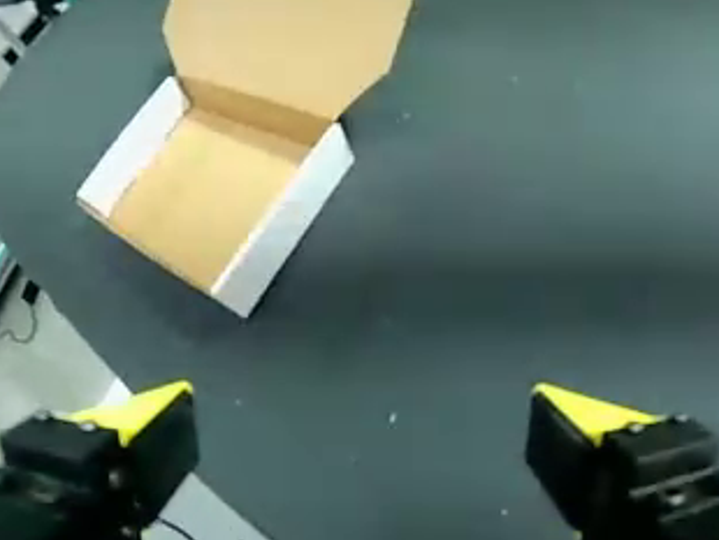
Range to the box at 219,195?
Looks like 379 millimeters.
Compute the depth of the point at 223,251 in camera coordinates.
About 355 millimeters from the camera.
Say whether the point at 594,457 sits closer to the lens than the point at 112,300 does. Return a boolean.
True
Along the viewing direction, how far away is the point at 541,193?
303 millimeters from the camera.
